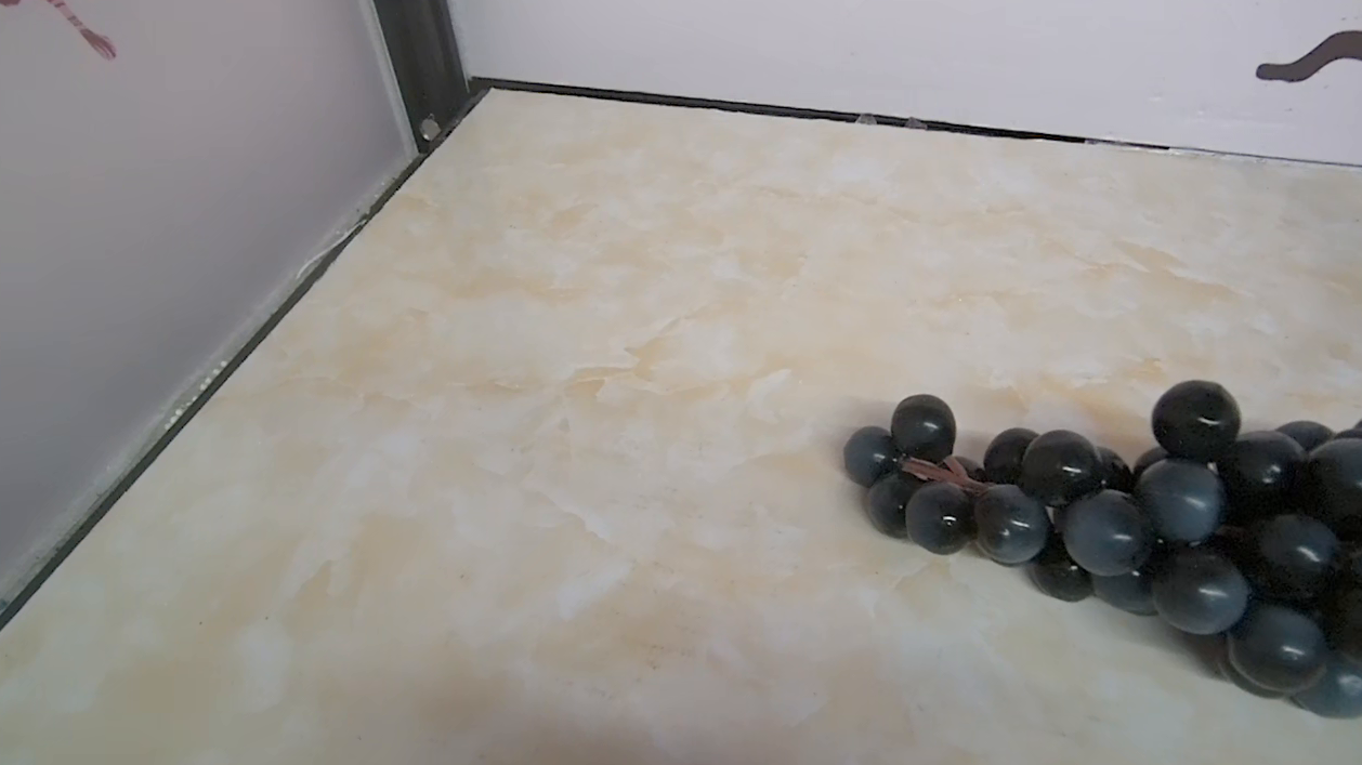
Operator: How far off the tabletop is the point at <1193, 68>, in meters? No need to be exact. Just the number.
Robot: 0.02
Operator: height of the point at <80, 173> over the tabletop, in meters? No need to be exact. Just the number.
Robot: 0.04
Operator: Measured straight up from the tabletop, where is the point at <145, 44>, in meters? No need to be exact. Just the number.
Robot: 0.07
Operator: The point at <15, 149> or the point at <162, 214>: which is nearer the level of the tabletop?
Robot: point at <162, 214>
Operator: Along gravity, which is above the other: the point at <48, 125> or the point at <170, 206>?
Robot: point at <48, 125>
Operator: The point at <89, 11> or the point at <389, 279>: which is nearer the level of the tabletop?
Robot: point at <389, 279>
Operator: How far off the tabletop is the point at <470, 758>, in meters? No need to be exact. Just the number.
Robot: 0.00
